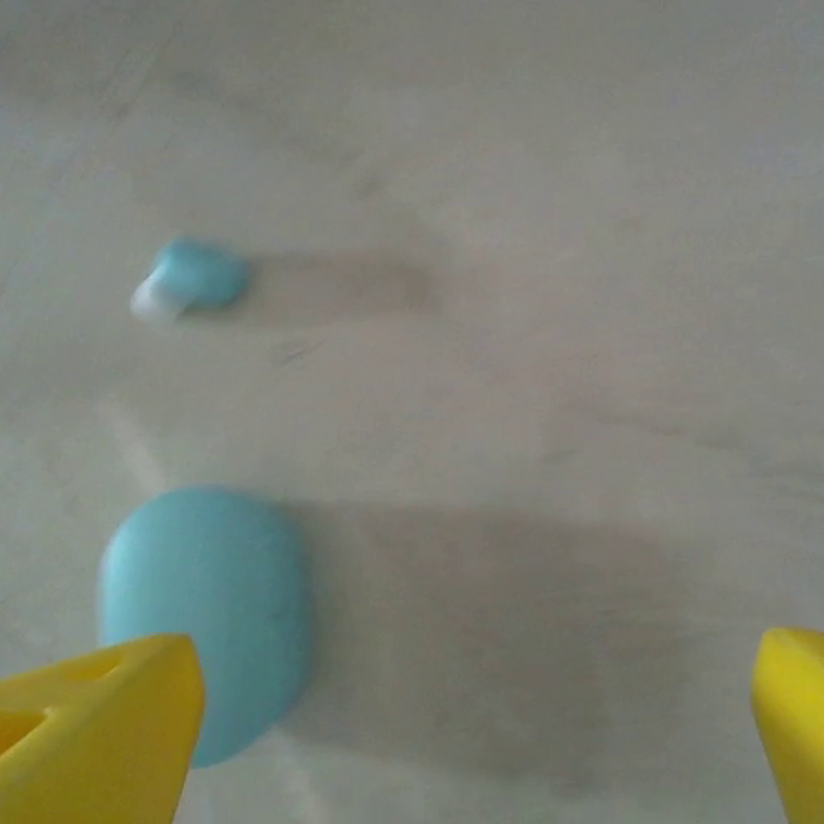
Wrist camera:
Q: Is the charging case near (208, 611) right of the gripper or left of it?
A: left
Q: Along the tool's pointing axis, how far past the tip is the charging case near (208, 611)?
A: 0.04 m
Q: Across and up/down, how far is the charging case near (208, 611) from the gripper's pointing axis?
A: left 0.06 m; down 0.03 m
